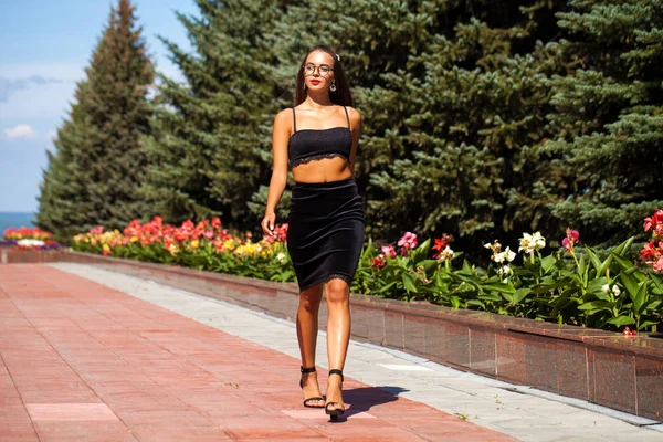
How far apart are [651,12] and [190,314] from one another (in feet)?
21.3

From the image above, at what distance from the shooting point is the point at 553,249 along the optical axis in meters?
16.5

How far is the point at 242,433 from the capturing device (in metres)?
5.15

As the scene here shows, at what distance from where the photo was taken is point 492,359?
25.0ft

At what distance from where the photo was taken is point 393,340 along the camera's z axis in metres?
9.35

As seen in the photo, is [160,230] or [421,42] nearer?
[421,42]

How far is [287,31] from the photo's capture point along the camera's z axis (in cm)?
2241

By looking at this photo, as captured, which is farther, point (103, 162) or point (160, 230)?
point (103, 162)

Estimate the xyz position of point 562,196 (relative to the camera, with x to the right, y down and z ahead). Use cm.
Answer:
(360, -39, 1584)

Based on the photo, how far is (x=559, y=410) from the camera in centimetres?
623

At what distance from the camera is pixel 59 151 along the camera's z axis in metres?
63.0

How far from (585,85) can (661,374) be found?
250 inches

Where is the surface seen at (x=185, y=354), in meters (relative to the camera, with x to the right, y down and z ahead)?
(-1.24, 1.13, 8.62)

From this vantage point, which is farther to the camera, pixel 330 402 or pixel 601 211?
pixel 601 211

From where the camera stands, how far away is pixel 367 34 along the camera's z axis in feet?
56.3

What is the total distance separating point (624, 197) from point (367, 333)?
4087 millimetres

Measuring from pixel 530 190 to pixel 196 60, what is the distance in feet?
60.0

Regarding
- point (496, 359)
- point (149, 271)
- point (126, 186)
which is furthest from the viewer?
point (126, 186)

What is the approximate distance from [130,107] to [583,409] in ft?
147

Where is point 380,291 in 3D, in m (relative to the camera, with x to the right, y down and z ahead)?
(0.50, 0.71, 10.36)

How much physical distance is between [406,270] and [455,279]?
800 mm

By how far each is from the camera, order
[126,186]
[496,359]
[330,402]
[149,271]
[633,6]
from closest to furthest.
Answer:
[330,402] < [496,359] < [633,6] < [149,271] < [126,186]

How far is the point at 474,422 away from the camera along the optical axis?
5.73m
